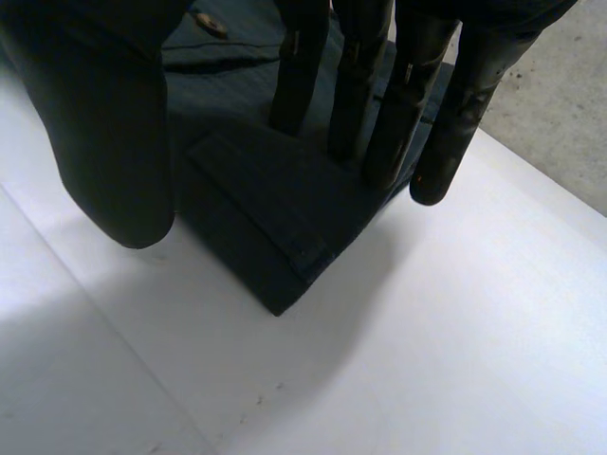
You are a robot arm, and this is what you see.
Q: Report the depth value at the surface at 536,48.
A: 46.0 centimeters
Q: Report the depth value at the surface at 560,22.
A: 44.0 centimeters
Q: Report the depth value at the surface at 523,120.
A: 49.1 centimeters
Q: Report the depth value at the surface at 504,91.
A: 49.2 centimeters
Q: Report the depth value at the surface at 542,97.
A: 47.2 centimeters
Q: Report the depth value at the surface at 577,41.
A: 43.7 centimeters
